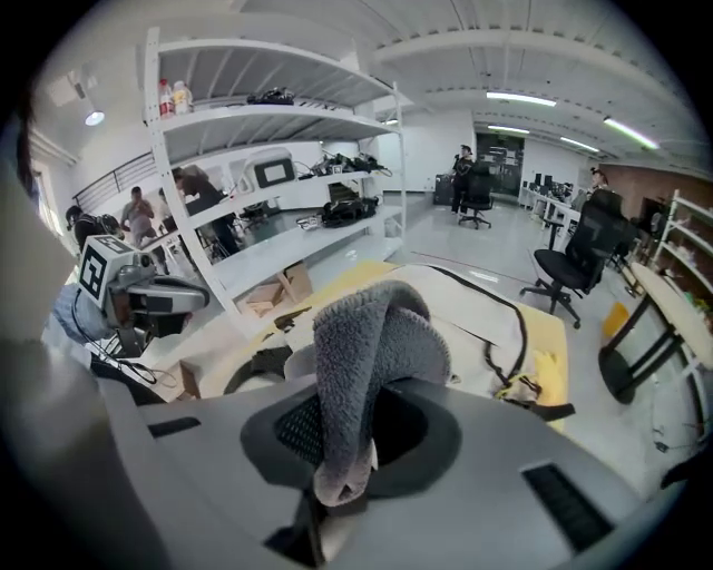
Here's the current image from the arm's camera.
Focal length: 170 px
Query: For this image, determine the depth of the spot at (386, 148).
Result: Depth: 4.37 meters.
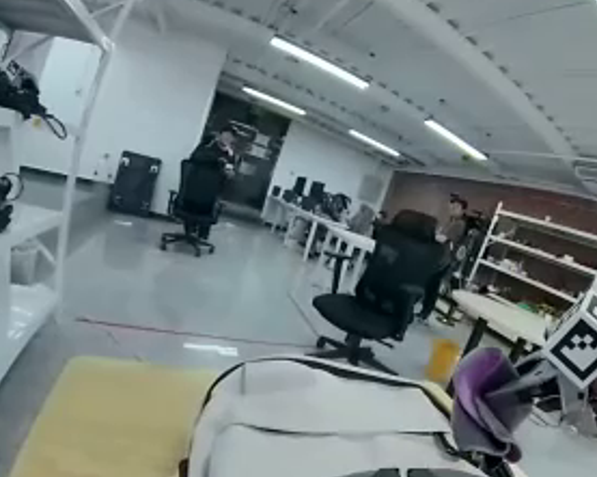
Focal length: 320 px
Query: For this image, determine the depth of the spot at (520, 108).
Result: Depth: 2.96 meters.
